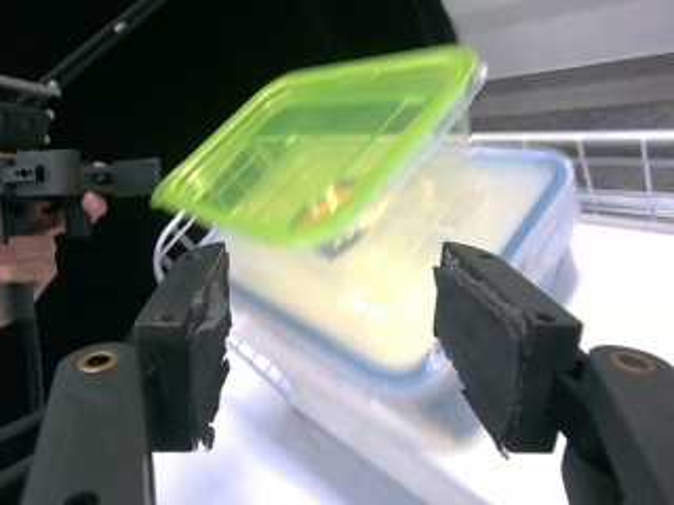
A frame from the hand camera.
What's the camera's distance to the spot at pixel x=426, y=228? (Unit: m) Roughly 0.207m
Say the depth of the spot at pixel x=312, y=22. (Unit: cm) Roughly 134.2cm
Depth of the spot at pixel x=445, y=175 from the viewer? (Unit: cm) Roughly 21.7cm
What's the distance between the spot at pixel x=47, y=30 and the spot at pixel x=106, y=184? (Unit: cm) Roughly 89.7cm
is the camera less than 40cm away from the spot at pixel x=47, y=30 Nope
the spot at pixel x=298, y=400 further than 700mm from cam Nope
